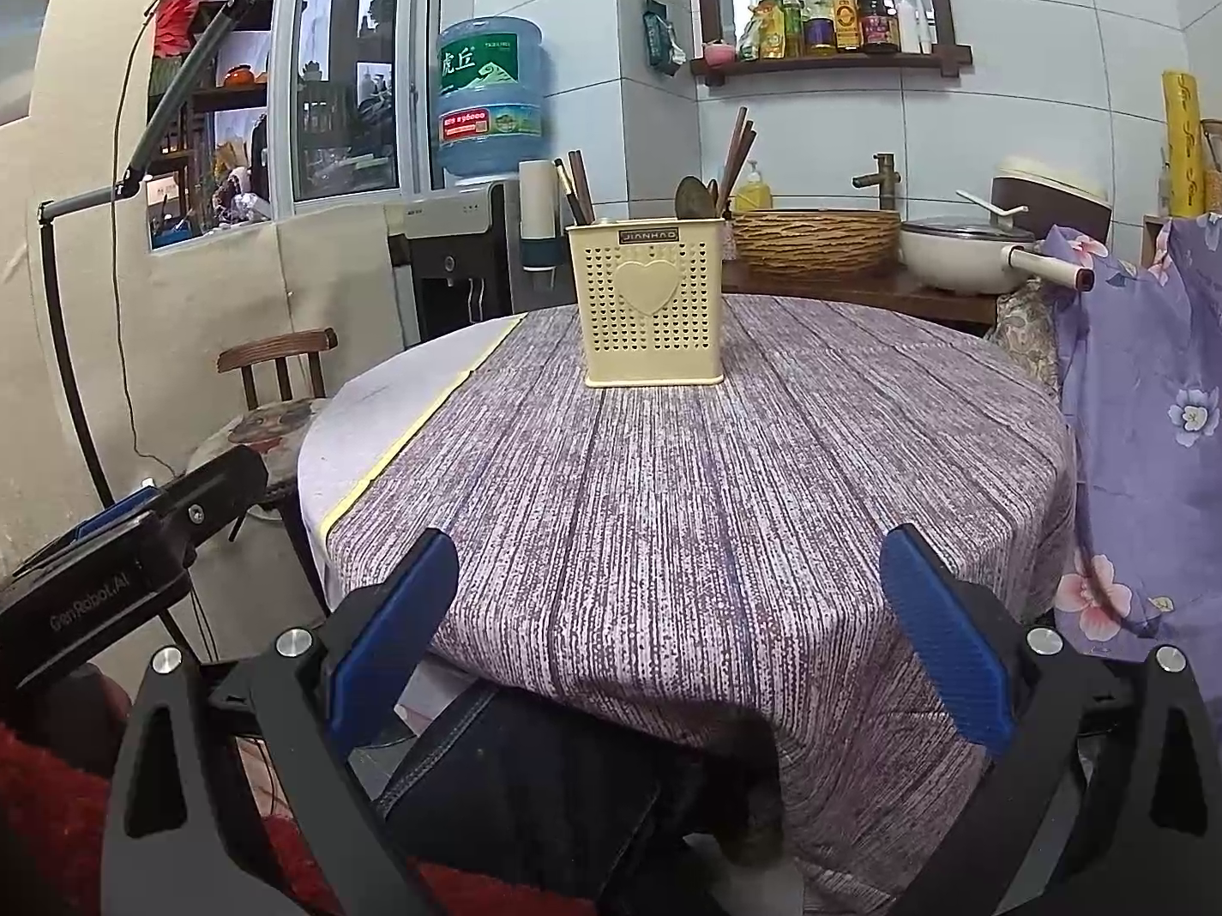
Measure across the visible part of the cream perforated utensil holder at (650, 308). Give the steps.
Real size ≈ 13.2 cm
Edges: (577, 303), (721, 300)
Size in the image = √((721 − 577)² + (303 − 300)²) = 144 px
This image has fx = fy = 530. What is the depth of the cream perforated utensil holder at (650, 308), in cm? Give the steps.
Depth = focal length × real size / size in the image = 530 × 13.2 / 144 = 48.6 cm
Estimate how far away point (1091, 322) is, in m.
0.65
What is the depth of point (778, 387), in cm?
47.9
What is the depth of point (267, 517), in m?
0.86
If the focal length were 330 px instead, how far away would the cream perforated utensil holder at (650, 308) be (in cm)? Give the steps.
Depth = focal length × real size / size in the image = 330 × 13.2 / 144 = 30.2 cm
